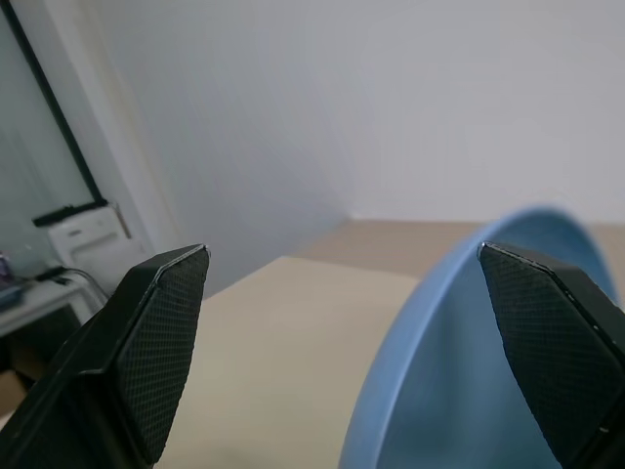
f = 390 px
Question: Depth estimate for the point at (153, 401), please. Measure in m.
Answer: around 0.066 meters

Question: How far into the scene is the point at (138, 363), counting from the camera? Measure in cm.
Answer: around 6.1 centimeters

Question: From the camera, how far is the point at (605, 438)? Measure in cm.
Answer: around 6.2 centimeters

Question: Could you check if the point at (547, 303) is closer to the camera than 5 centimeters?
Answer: no

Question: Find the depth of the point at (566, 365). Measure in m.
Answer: around 0.067 meters

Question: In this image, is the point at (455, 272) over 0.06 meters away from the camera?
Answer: yes

